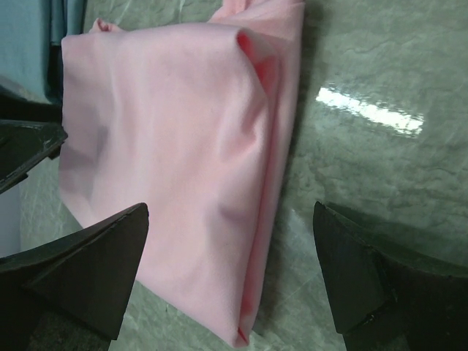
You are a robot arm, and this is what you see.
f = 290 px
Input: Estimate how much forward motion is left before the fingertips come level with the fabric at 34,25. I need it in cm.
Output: 24.2cm
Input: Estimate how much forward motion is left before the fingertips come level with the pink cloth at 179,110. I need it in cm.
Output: 6.3cm
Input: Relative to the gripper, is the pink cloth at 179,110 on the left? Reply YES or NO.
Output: YES
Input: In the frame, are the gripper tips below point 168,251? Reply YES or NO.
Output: NO
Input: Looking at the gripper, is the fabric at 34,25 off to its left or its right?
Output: left
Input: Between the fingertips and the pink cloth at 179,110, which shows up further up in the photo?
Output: the pink cloth at 179,110
